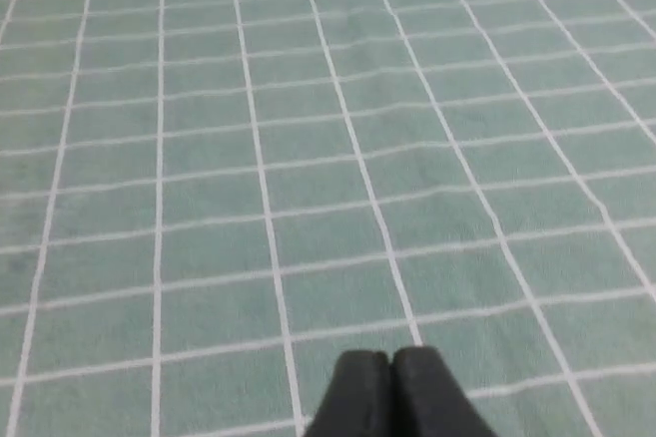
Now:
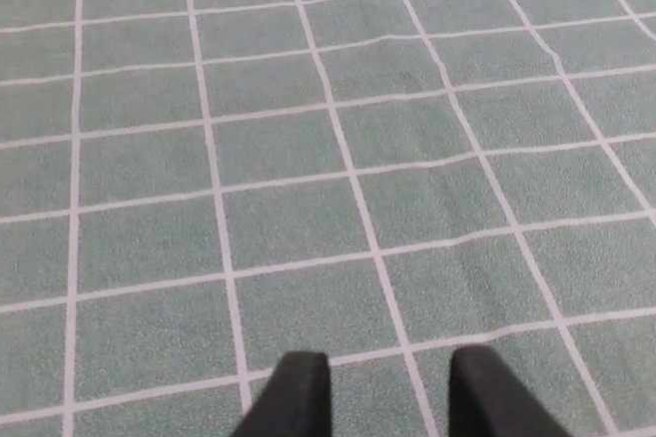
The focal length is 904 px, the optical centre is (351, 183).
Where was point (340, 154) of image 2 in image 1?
[401, 302]
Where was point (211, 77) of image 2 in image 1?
[279, 229]
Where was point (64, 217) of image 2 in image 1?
[147, 365]
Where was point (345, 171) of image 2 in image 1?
[406, 318]
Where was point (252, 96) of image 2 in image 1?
[317, 247]
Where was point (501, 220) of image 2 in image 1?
[556, 368]
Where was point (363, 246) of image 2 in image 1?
hidden
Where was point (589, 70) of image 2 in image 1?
[635, 218]
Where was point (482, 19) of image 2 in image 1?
[531, 170]
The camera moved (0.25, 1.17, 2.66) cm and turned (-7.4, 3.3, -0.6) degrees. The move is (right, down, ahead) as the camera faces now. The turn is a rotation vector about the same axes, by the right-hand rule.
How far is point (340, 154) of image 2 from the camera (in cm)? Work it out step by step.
Same point in image 1: (401, 302)
Lens distortion: small
Corrected for the turn = (401, 302) rotated by (7.4, -3.3, 0.6) degrees = (348, 185)
Parallax in y = 185 − 154 = 31 px
Pixels from centre = 185 − 183 = 2 px
Depth = (focal length × move down − pixels from centre × move ahead) / parallax = (904 × 1.17 − 2 × 2.66) / 31 = (1057.68 − 5.32) / 31 = 1052.36 / 31 = 33.9 cm
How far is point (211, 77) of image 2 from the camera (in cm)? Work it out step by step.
Same point in image 1: (279, 229)
Lens distortion: small
Corrected for the turn = (279, 229) rotated by (7.4, -3.3, 0.6) degrees = (226, 111)
Parallax in y = 111 − 77 = 34 px
Pixels from centre = 111 − 183 = -72 px
Depth = (focal length × move down − pixels from centre × move ahead) / parallax = (904 × 1.17 − (-72) × 2.66) / 34 = (1057.68 − (-191.52)) / 34 = 1249.2 / 34 = 36.7 cm
